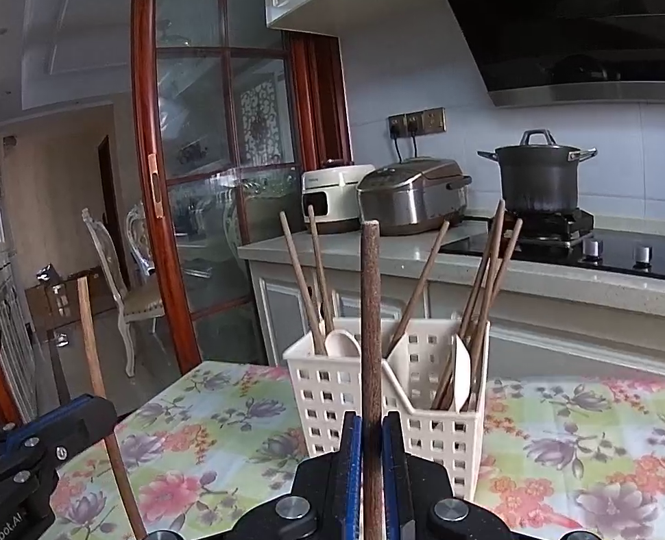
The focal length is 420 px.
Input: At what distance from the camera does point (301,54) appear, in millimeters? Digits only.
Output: 1677
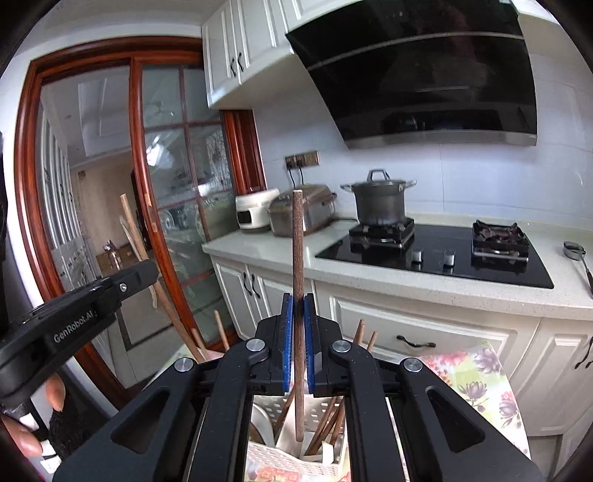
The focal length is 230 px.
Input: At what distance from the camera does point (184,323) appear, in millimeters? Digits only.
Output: 1308
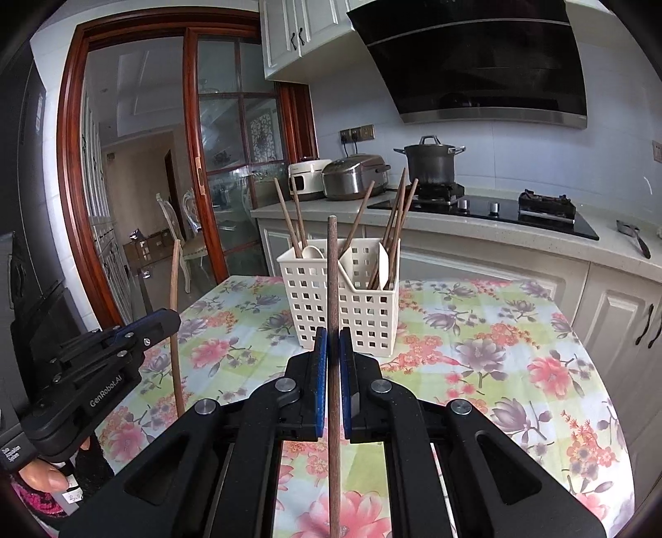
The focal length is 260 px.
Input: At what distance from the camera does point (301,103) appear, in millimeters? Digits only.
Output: 1509
